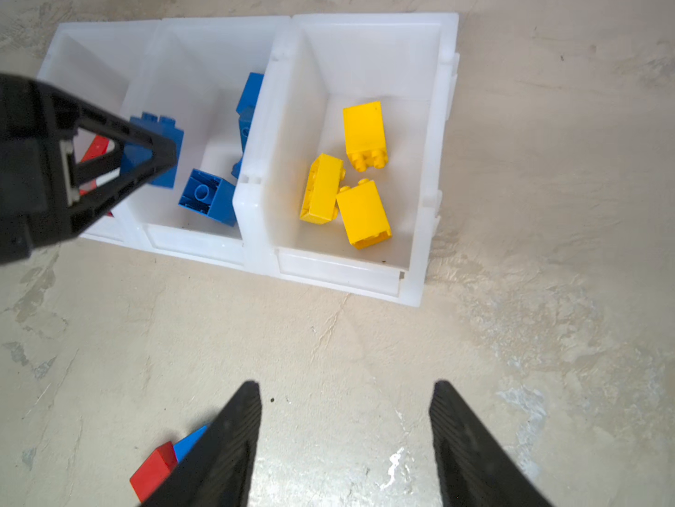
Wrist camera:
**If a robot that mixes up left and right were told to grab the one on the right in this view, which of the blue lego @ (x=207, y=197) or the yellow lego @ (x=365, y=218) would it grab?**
the blue lego

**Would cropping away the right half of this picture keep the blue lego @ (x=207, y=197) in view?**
yes

